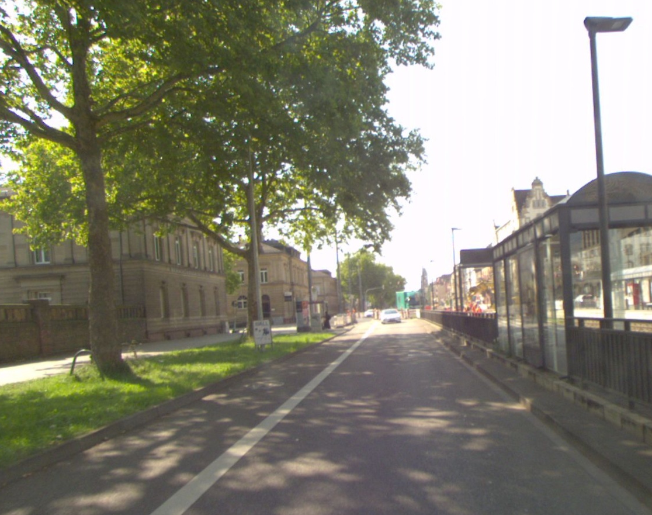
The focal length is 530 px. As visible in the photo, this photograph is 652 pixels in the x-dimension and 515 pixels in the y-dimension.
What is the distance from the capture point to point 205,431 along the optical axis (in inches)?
299

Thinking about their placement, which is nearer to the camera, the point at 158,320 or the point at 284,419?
the point at 284,419

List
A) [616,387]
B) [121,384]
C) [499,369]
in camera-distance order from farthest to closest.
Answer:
[121,384] > [499,369] > [616,387]

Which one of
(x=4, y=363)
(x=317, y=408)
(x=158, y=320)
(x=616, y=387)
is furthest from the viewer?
(x=158, y=320)

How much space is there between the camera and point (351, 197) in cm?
2296

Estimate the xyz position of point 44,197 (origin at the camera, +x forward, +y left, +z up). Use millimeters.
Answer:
(24651, 11510, 2352)

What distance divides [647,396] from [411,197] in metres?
20.2

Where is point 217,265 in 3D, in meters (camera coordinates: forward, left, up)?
(48.95, 9.16, -0.89)

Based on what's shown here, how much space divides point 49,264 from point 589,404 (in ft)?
119

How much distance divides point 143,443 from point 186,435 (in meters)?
0.55

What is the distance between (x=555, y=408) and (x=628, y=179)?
3395mm

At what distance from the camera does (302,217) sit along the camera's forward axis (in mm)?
35688

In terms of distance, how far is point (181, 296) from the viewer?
132ft

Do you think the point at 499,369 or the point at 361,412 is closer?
the point at 361,412

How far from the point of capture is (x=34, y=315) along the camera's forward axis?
25.1m

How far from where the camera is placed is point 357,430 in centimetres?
705

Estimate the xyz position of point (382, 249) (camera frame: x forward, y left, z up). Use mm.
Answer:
(31162, -3505, 384)

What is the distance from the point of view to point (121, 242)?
117ft

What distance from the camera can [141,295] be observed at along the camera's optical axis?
3510 cm

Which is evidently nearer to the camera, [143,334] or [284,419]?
[284,419]

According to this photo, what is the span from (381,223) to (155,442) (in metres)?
24.0

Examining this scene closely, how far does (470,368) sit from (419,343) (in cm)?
1011

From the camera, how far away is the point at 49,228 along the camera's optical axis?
24.8m
